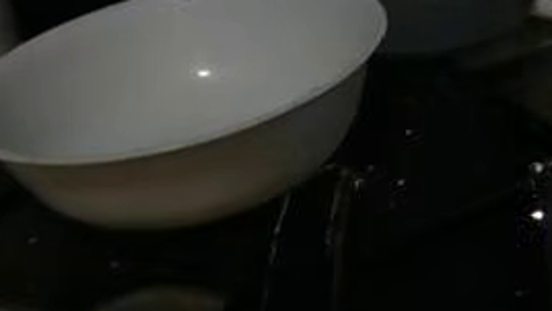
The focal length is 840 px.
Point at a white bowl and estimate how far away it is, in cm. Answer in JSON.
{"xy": [174, 108], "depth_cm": 34.5}
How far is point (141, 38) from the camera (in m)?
0.354
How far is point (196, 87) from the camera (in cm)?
35.0
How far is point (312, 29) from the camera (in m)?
0.342
